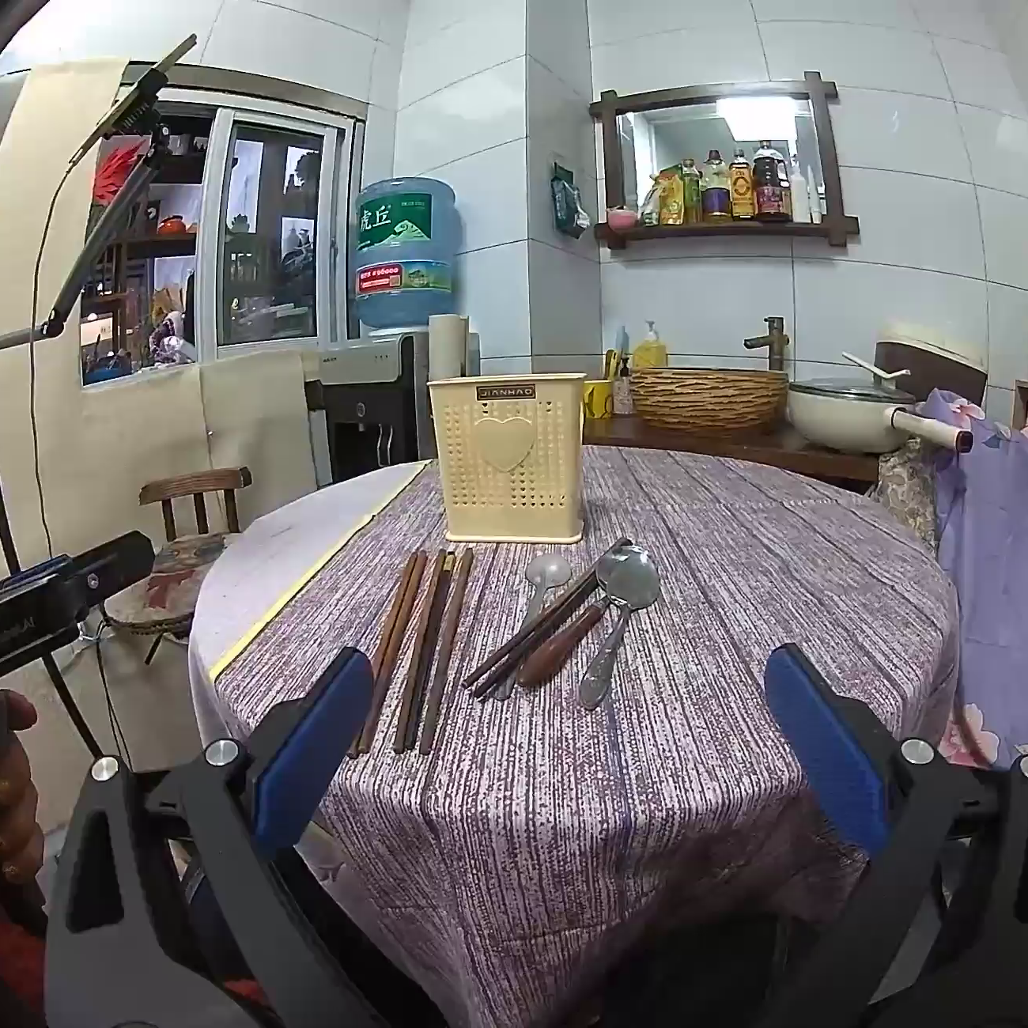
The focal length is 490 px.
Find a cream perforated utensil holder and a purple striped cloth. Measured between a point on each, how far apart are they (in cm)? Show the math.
Cream perforated utensil holder: pixel (508, 433), depth ≈ 42.5 cm
Purple striped cloth: pixel (551, 833), depth ≈ 16.6 cm
Gap in the image plane ≈ 20.4 cm
Depth gap = 42.5 − 16.6 = 25.9 cm
Straight-line distance = √(gap in the image plane² + depth gap²) = √(20.4² + 25.9²) = 33.0 cm
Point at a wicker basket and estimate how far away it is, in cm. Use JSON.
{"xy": [670, 398], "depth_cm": 98.1}
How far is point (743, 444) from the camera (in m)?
0.909
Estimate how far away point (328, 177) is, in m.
1.006
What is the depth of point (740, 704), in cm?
23.0
